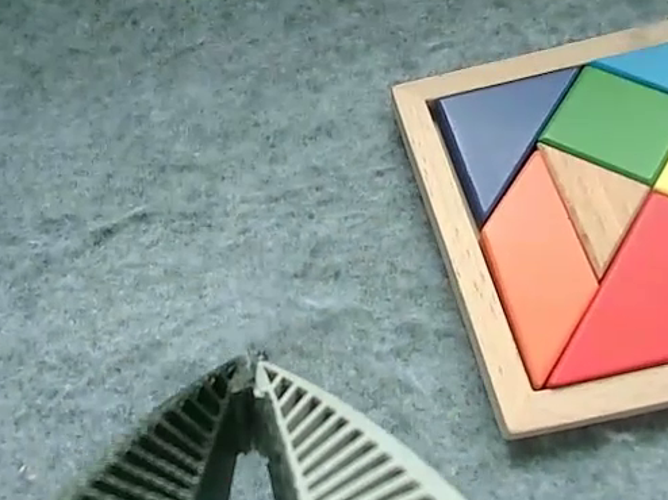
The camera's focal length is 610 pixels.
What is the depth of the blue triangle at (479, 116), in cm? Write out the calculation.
Real span ≈ 3.2 cm
Edge pixels: (448, 97), (530, 149)
Apparent span = √((530 - 448)² + (149 - 97)²) = 97 px
Distance from the camera = focal length · real span / apparent span = 610 · 3.2 / 97 = 20.1 cm
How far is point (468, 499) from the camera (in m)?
0.157
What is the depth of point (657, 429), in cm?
15.7
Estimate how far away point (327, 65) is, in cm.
22.9
